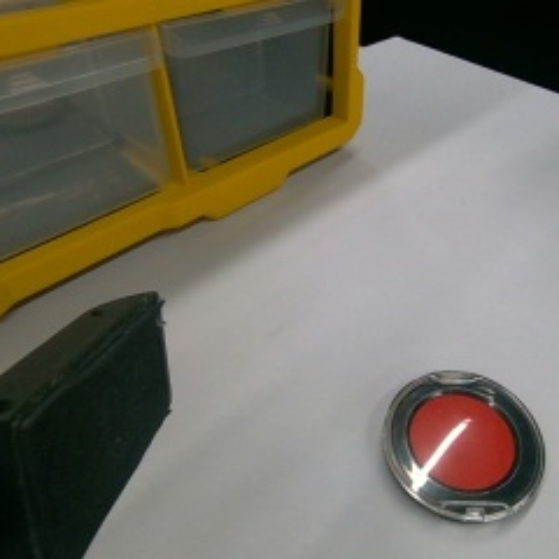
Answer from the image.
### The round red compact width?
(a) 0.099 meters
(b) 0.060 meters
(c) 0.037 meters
b

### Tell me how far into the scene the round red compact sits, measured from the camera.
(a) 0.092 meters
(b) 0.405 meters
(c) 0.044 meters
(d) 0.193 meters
d

